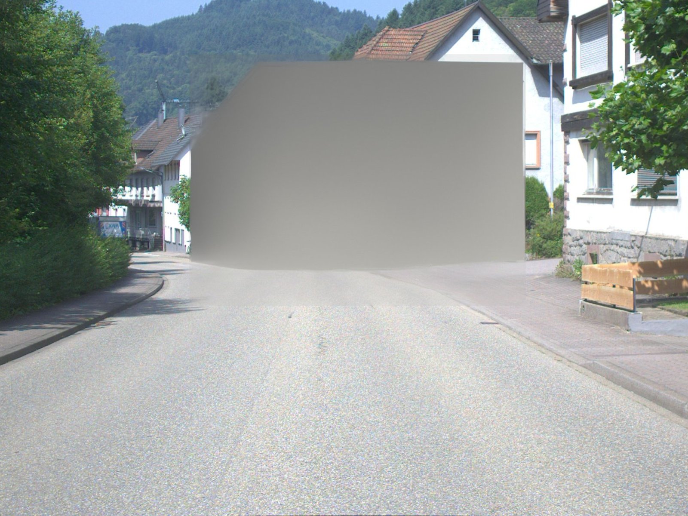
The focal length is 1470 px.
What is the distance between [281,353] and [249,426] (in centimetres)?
692

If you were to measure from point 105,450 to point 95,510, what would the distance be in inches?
91.9

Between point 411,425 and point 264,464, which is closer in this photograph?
point 264,464

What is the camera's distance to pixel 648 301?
21128 millimetres

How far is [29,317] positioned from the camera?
25933 mm

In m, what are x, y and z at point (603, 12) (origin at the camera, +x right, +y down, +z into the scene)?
(5.98, -5.62, 33.96)

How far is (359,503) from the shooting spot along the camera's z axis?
844 cm

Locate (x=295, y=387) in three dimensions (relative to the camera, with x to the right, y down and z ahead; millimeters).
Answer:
(-478, 1265, 14533)

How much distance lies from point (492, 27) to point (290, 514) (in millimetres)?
62136

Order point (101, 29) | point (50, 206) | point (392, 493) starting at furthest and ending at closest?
1. point (101, 29)
2. point (50, 206)
3. point (392, 493)

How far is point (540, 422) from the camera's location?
12.1 m

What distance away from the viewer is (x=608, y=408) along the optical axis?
13210 millimetres

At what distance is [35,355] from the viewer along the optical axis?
2001cm

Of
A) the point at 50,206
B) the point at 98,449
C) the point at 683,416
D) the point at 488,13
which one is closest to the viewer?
the point at 98,449

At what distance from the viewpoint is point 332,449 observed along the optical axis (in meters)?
10.4

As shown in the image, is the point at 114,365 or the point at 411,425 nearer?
the point at 411,425

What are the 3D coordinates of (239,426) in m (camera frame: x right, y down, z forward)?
(-0.82, 1.31, 11.52)

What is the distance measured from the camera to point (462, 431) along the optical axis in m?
11.5

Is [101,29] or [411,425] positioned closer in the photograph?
[411,425]

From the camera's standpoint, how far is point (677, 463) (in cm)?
1003

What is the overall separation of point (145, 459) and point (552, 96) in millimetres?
60910

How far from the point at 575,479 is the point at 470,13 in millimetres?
62304

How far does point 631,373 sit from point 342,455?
19.1 ft
